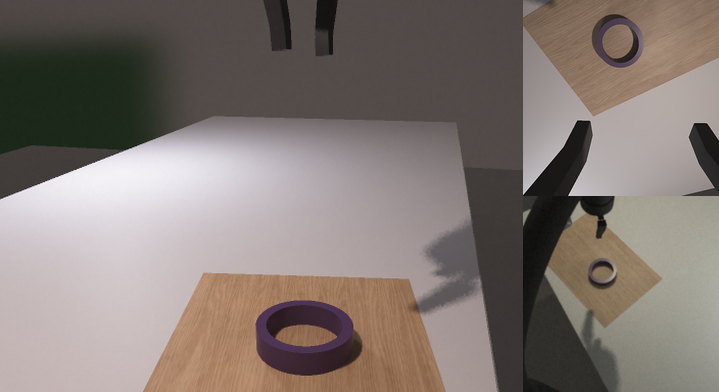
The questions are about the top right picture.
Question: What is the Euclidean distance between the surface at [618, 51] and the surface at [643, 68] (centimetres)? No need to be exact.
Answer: That's roughly 7 centimetres.

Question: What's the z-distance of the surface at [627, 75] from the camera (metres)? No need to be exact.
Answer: Depth: 0.39 metres.

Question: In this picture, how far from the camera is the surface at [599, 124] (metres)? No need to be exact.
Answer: It's roughly 0.46 metres from the lens.

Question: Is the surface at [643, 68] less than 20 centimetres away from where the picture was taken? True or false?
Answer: False.

